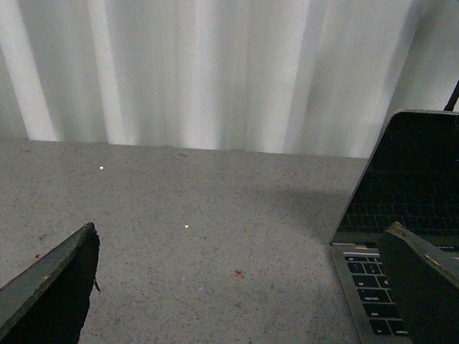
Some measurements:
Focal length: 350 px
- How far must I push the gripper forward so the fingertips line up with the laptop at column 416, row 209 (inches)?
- 8.7 inches
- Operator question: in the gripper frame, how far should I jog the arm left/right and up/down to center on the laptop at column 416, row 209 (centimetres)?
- Right: 21.9 centimetres and down: 16.2 centimetres
